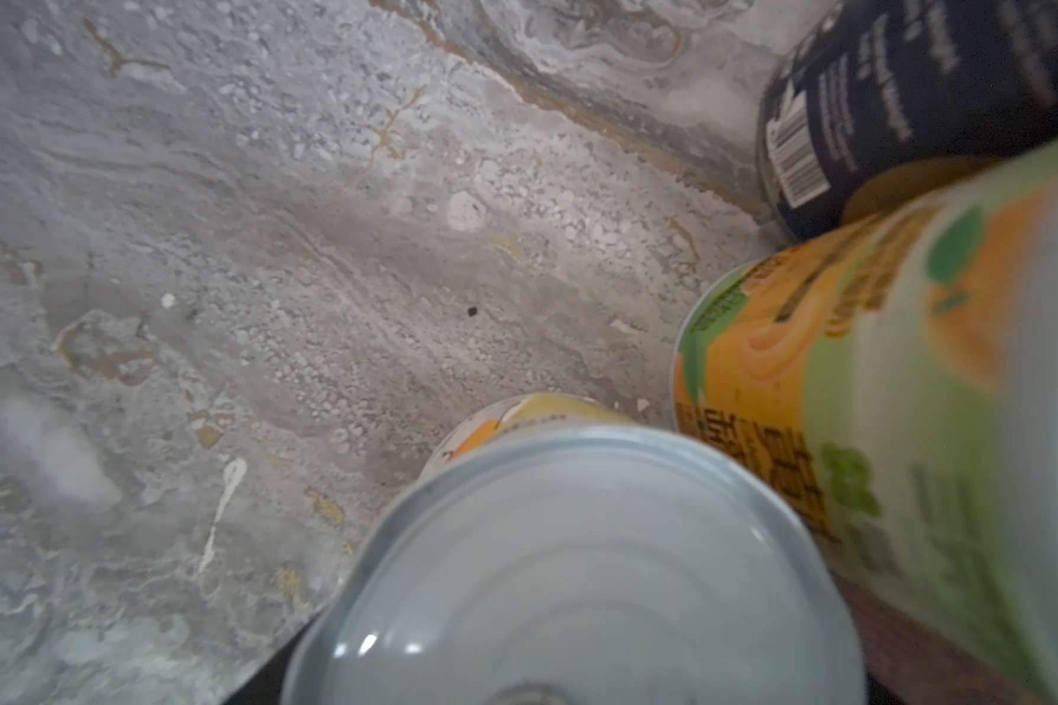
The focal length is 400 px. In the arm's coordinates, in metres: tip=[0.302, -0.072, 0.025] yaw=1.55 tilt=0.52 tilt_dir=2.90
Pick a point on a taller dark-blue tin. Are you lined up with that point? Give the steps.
Taller dark-blue tin: at (922, 87)
Going straight down, the gripper lands at: (545, 559)
Error right in the image ~ 0.062 m
Error up in the image ~ 0.095 m
Image right, in the arm's axes = (cos(yaw), sin(yaw)) = (cos(1.55), sin(1.55)) = (0.021, 1.000)
Image up, in the arm's axes = (-sin(yaw), cos(yaw)) = (-1.000, 0.021)
Move = error right * image right + error up * image up = 0.062 * (0.021, 1.000) + 0.095 * (-1.000, 0.021) = (-0.094, 0.064) m
New position = tip + move = (0.302, -0.072) + (-0.094, 0.064) = (0.208, -0.008) m
Distance to move = sqrt((-0.094)**2 + 0.064**2) = 0.114 m
Lined up (within 0.02 m)? 0.114 >= 0.02, so no
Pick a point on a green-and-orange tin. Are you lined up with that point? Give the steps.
Green-and-orange tin: at (891, 395)
Going straight down, the gripper lands at: (545, 559)
Error right in the image ~ 0.031 m
Error up in the image ~ 0.045 m
Image right, in the arm's axes = (cos(yaw), sin(yaw)) = (cos(1.55), sin(1.55)) = (0.021, 1.000)
Image up, in the arm's axes = (-sin(yaw), cos(yaw)) = (-1.000, 0.021)
Move = error right * image right + error up * image up = 0.031 * (0.021, 1.000) + 0.045 * (-1.000, 0.021) = (-0.044, 0.032) m
New position = tip + move = (0.302, -0.072) + (-0.044, 0.032) = (0.258, -0.040) m
Distance to move = sqrt((-0.044)**2 + 0.032**2) = 0.054 m
Lined up (within 0.02 m)? 0.054 >= 0.02, so no
